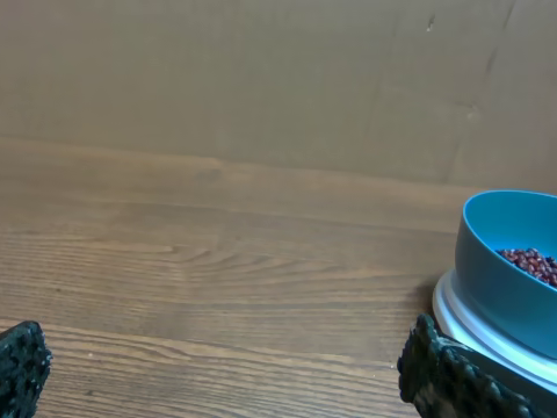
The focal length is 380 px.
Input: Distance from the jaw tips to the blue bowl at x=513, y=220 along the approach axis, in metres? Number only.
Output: 0.240
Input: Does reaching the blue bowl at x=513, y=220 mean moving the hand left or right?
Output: right
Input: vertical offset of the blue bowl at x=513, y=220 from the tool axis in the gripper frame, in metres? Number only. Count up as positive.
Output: -0.090
